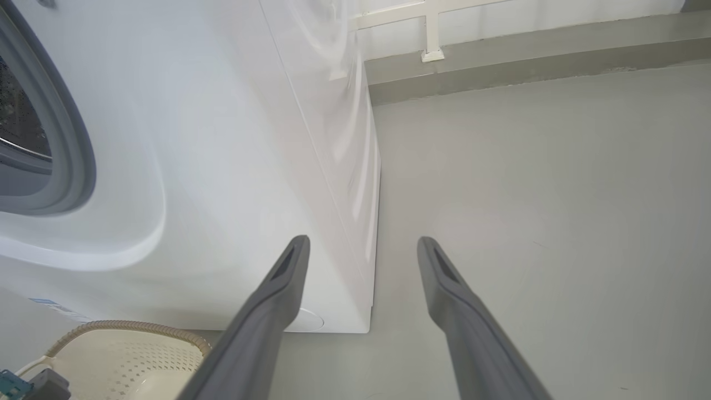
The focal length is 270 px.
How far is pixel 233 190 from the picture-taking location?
0.597 ft

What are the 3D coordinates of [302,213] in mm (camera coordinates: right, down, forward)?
(-38, 9, 192)

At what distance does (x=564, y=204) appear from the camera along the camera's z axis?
1.509 ft

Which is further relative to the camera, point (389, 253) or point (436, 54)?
point (436, 54)

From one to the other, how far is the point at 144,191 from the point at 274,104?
0.503 ft

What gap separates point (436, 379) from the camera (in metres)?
0.337

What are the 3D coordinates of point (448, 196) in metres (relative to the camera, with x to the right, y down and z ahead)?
(0.184, -0.008, 0.535)

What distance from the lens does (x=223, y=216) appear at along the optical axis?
204 millimetres

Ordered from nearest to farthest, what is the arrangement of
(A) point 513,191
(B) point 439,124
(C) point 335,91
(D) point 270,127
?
(D) point 270,127 → (C) point 335,91 → (A) point 513,191 → (B) point 439,124

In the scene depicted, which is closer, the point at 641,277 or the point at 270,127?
the point at 270,127

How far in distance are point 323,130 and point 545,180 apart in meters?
0.476

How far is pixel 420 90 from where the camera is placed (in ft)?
2.579

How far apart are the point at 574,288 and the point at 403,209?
0.959 ft

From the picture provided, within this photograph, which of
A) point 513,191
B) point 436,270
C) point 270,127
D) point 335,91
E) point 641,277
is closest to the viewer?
point 436,270

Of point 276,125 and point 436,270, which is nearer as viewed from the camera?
point 436,270

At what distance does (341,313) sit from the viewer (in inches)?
12.34

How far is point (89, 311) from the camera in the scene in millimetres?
413

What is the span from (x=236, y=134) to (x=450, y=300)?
5.30 inches

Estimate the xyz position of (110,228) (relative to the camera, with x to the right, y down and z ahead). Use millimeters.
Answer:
(-251, 27, 266)

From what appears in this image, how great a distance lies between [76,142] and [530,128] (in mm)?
751

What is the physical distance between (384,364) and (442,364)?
77mm

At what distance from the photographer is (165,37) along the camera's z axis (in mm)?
115

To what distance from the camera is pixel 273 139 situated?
151 mm
